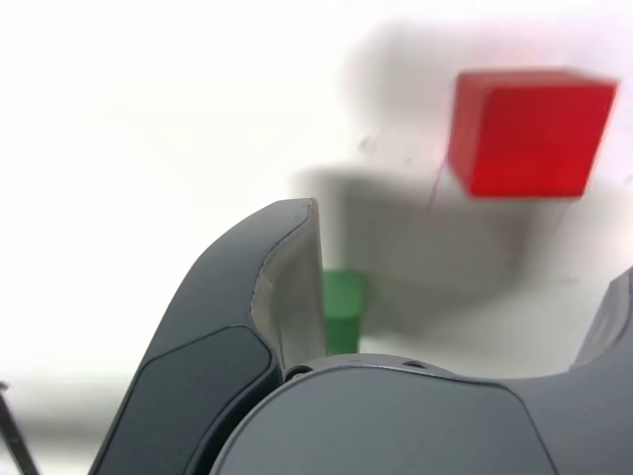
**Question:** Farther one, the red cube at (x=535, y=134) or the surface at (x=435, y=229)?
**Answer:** the surface at (x=435, y=229)

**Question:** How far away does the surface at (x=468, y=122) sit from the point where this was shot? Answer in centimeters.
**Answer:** approx. 14.4 centimeters

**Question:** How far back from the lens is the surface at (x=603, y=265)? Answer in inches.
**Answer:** approx. 7.5 inches

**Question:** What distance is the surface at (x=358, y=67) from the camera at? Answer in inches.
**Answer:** approx. 6.4 inches

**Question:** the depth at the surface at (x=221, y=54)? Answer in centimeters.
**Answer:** approx. 16.5 centimeters

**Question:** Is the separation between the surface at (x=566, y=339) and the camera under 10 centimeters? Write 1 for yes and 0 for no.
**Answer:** 0

